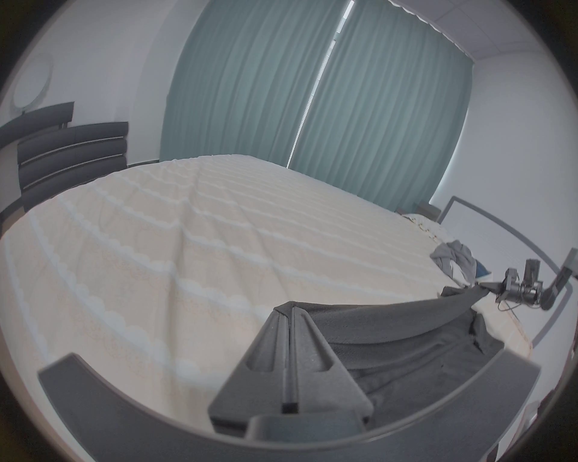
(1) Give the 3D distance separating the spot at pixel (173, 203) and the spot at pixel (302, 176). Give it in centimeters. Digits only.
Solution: 92.5
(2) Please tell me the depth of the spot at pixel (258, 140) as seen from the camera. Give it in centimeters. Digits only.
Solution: 139.1
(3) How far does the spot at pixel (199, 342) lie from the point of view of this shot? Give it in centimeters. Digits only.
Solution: 10.4
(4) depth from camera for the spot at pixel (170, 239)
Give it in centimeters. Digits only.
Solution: 18.3
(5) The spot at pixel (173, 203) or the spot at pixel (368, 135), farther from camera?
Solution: spot at pixel (368, 135)
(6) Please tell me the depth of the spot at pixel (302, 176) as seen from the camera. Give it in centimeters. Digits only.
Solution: 106.0
